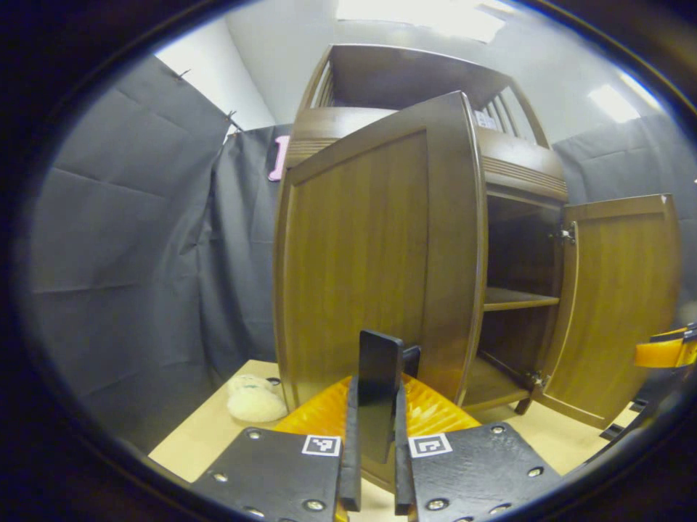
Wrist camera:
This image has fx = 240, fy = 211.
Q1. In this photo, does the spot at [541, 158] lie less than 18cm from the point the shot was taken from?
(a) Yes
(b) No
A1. (b) No

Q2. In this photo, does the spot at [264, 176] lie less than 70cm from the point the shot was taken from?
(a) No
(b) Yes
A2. (a) No

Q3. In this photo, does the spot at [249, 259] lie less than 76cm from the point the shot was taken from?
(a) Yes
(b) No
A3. (b) No

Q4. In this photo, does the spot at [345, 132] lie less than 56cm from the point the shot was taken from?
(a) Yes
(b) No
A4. (a) Yes

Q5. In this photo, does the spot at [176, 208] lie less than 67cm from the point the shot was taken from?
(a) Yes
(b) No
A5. (b) No

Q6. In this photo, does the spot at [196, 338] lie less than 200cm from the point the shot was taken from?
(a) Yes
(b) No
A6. (a) Yes

